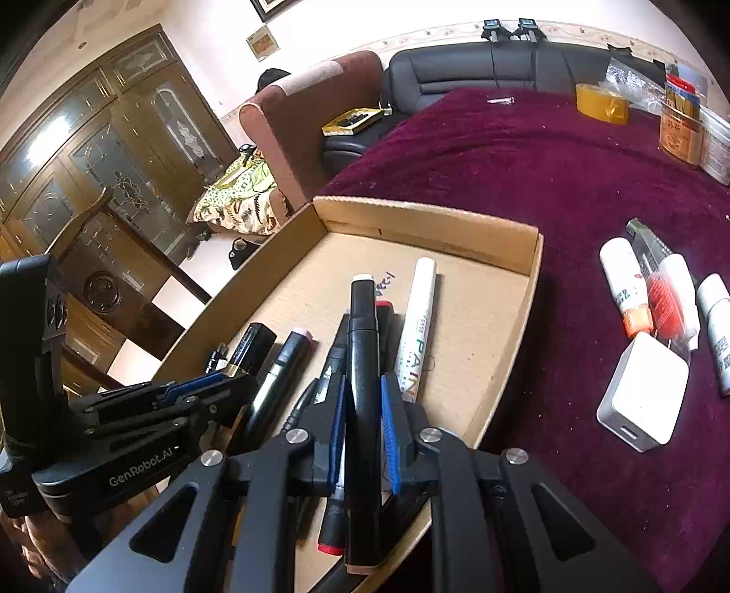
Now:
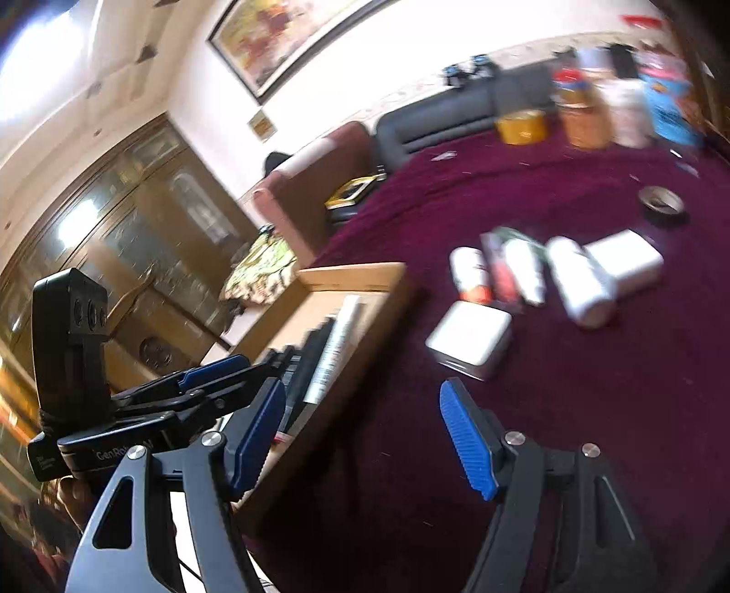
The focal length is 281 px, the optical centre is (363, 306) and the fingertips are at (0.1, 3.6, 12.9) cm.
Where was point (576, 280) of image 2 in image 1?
out of view
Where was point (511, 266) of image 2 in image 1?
[673, 289]
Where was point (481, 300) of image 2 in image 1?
[649, 329]
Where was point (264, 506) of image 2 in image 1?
out of view
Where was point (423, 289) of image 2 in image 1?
[549, 281]
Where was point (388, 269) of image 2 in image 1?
[516, 233]
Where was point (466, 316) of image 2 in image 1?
[649, 357]
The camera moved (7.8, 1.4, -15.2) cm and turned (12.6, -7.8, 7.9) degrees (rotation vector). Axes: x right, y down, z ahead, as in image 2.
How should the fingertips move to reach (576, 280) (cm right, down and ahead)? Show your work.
Match in image 1: out of view, so can't triangulate
Depth ≈ 16.2 cm
Right of the camera ≈ 15.6 cm
Down from the camera ≈ -1.9 cm
From the fingertips = (right, down, depth) - fingertips = (15.6, -1.9, 16.2) - (0.1, 3.6, 12.9) = (15.5, -5.5, 3.3) cm
Between the fingers? no
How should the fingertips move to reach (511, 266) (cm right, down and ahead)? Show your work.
Match in image 1: (673, 289)
Lens distortion: too large to triangulate
Depth ≈ 22.0 cm
Right of the camera ≈ 13.0 cm
Down from the camera ≈ -3.5 cm
From the fingertips = (right, down, depth) - fingertips = (13.0, -3.5, 22.0) - (0.1, 3.6, 12.9) = (12.9, -7.1, 9.1) cm
Between the fingers? no
